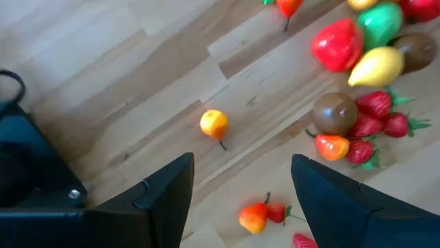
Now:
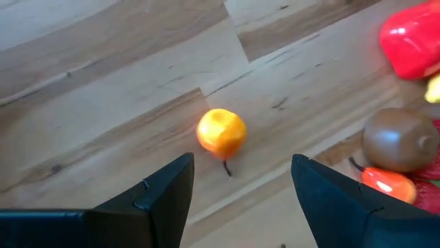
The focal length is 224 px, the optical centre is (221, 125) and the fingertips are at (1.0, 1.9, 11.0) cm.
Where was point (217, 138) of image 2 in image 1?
[210, 127]
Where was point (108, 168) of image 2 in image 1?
[153, 152]
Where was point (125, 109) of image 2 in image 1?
[158, 118]
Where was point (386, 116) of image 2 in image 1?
[324, 99]
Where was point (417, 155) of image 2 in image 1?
[343, 121]
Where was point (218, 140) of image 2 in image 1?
[211, 129]
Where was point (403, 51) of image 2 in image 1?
[328, 55]
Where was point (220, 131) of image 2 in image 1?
[211, 123]
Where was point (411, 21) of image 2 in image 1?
[330, 35]
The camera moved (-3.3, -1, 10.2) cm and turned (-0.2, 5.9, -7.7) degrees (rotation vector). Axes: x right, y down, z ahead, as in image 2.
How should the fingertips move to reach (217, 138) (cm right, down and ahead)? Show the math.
Same point in image 1: (210, 127)
Lens distortion: small
With the camera's turn undone = (210, 127) rotated by (0.2, -5.9, 7.7) degrees = (187, 123)
Disparity in x = 187 − 217 = -30 px
Pixels from centre = 187 − 221 = -34 px
Depth = (focal length × move right − pixels from centre × move ahead) ÷ disparity = (224 × (-3.3) − (-34) × 10.2) ÷ (-30) = (-739.2 − (-346.8)) ÷ (-30) = -392.4 ÷ (-30) = 13.1 cm
Right of the camera = (x − centre x) × depth ÷ focal length = (217 − 221) × 13.1 ÷ 224 = -0.2 cm
Down from the camera = (y − centre y) × depth ÷ focal length = (138 − 125) × 13.1 ÷ 224 = 0.8 cm
From the fingertips = (right, down, depth) − fingertips = (-0.2, 0.8, 13.1) − (1.0, 1.9, 11.0) = (-1.2, -1.1, 2.1) cm
Would closing now pinch that exact spot? no
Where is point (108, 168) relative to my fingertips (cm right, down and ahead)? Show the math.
Same point in image 1: (153, 152)
Lens distortion: small
With the camera's turn undone = (153, 152) rotated by (0.2, -5.9, 7.7) degrees = (124, 141)
Disparity in y = 141 − 168 = -27 px
Pixels from centre = 141 − 125 = 16 px
Depth = (focal length × move down − pixels from centre × move ahead) ÷ disparity = (224 × (-1) − 16 × 10.2) ÷ (-27) = (-224 − 163.2) ÷ (-27) = -387.2 ÷ (-27) = 14.3 cm
Right of the camera = (x − centre x) × depth ÷ focal length = (108 − 221) × 14.3 ÷ 224 = -7.2 cm
Down from the camera = (y − centre y) × depth ÷ focal length = (168 − 125) × 14.3 ÷ 224 = 2.7 cm
From the fingertips = (right, down, depth) − fingertips = (-7.2, 2.7, 14.3) − (1.0, 1.9, 11.0) = (-8.2, 0.8, 3.3) cm
Would closing now pinch that exact spot? no
